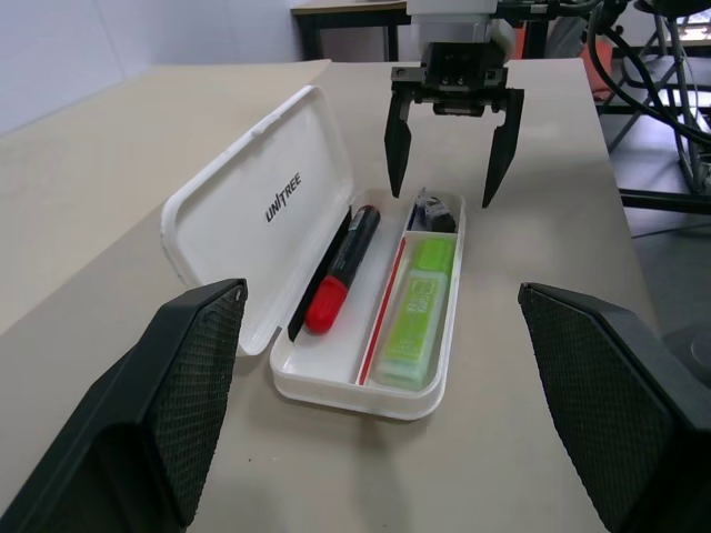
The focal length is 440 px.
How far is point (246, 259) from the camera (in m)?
0.233
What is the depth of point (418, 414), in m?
0.207
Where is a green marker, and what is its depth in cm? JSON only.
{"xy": [414, 312], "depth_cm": 25.3}
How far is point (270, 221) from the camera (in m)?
0.254
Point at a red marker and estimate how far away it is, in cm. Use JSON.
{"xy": [343, 269], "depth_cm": 28.0}
